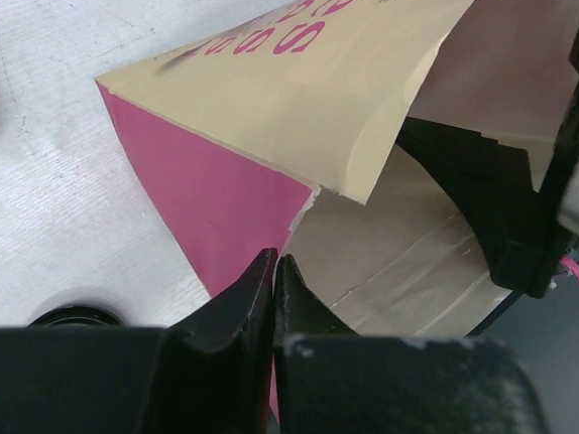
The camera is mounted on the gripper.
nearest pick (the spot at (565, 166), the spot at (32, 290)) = spot at (565, 166)
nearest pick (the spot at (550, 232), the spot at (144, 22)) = spot at (550, 232)
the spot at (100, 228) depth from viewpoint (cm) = 34.1
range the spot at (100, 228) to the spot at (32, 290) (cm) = 7.3
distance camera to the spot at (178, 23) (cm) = 35.5
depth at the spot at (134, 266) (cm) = 35.2
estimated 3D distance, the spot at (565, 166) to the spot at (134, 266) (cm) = 32.4
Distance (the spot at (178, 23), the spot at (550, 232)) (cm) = 34.2
